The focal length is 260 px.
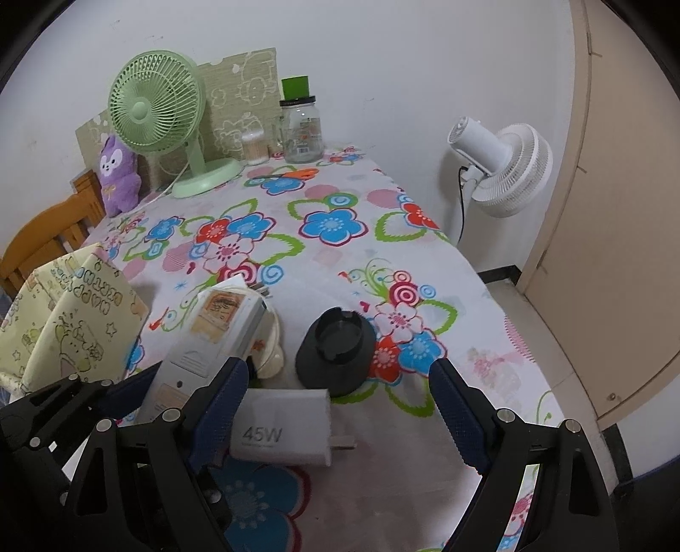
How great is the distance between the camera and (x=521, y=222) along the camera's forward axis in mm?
914

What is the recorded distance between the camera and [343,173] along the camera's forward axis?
0.425 metres

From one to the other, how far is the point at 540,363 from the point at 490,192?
83.0 cm

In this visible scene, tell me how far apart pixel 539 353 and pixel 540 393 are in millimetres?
1086

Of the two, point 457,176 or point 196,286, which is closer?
point 196,286

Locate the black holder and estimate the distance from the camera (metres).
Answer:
[336, 350], 0.182 metres

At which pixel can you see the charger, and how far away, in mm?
(283, 429), 128 mm

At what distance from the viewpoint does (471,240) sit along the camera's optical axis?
3.101 ft

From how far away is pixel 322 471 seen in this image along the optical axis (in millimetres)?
131

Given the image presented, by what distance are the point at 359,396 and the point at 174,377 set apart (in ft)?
0.384

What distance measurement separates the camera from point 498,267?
1107 mm

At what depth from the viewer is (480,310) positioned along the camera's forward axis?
0.676 ft

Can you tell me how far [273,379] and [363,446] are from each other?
78mm

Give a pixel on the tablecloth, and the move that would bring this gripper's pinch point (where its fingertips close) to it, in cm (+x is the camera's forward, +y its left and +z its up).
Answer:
(336, 263), offset (13.0, 0.2, 6.3)

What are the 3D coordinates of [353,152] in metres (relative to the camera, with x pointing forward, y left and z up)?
(0.516, -0.035, 0.303)

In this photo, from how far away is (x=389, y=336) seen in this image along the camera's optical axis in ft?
0.641

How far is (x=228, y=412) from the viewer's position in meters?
0.089

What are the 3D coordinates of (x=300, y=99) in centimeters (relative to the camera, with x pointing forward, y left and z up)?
(39.3, 7.0, 36.0)

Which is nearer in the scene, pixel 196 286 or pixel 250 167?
pixel 196 286

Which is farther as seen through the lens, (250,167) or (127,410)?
(250,167)
